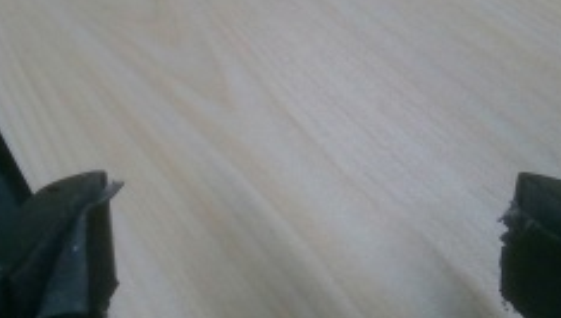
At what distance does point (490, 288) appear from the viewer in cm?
12.0

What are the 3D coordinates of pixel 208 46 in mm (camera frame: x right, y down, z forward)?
(-24, -37, 169)

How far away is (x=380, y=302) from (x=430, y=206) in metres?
0.027

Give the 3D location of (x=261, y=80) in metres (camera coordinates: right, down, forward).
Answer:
(-0.006, -0.024, 0.159)

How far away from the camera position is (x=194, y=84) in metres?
0.163

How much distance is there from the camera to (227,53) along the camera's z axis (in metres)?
0.166

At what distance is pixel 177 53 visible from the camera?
6.69 inches

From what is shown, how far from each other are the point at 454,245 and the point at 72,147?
0.114m

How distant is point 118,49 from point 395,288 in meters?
0.119

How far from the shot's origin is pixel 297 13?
16.9cm

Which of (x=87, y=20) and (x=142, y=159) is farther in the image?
(x=87, y=20)

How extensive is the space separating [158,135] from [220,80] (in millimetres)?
26

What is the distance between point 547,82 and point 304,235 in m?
0.078

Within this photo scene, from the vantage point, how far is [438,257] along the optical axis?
125mm

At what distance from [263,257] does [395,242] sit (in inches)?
1.30

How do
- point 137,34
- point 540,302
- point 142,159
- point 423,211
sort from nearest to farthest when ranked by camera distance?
point 540,302 < point 423,211 < point 142,159 < point 137,34

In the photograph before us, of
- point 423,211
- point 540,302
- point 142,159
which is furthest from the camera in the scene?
point 142,159

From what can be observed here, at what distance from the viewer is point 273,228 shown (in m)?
0.136

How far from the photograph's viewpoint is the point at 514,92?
0.143m

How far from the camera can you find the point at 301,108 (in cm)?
15.2

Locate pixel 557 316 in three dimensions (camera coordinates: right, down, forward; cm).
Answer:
(4.2, 2.4, 8.1)

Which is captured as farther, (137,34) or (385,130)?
(137,34)

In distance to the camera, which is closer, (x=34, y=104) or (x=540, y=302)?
(x=540, y=302)
